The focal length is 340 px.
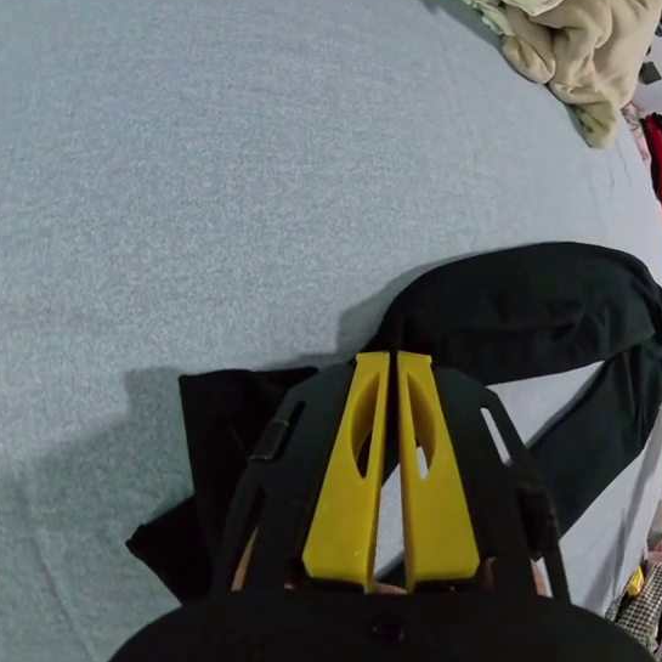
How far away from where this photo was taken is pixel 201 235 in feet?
0.66

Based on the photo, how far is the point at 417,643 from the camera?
3.8cm

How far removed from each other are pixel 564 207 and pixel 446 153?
235 mm

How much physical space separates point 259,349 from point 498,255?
9.29 inches

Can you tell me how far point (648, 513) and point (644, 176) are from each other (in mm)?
1017

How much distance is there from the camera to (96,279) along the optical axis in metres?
0.17

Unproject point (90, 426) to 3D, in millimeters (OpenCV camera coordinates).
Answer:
(-135, 48, 161)

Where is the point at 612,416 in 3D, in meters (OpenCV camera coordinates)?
(0.400, 0.116, 0.369)

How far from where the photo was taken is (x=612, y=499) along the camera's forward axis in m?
0.39

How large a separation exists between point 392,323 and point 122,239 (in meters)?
0.18

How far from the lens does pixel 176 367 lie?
18.6cm

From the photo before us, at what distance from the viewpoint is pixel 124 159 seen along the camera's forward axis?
0.18 metres

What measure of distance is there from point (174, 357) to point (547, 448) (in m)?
0.36

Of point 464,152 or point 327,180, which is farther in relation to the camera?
point 464,152

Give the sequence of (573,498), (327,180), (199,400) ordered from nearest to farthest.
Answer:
(199,400), (327,180), (573,498)

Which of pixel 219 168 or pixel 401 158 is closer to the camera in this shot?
pixel 219 168

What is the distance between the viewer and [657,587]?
867 millimetres

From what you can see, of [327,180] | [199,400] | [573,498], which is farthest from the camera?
[573,498]

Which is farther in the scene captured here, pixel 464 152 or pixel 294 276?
pixel 464 152

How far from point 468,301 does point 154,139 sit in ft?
0.86

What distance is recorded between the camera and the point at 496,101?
0.36 m

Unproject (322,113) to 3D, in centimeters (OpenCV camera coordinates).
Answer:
(-1.2, -17.3, 24.5)

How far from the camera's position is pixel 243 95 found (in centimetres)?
21.8
